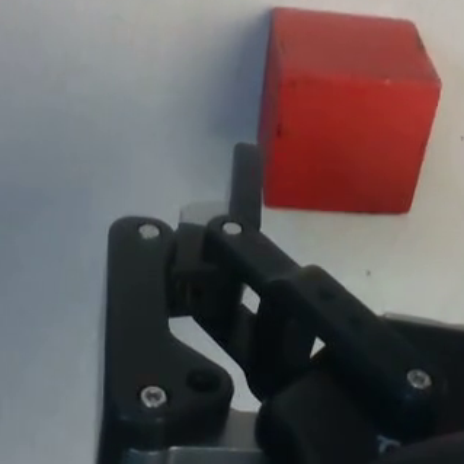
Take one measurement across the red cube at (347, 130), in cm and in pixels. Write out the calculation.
Physical span ≈ 6.8 cm
Edge pixels: (340, 212), (358, 15)
Apparent span = √((358 − 340)² + (212 − 15)²) = 198 px
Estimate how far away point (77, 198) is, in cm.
34.1
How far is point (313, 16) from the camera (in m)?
0.300
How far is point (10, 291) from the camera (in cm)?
36.7
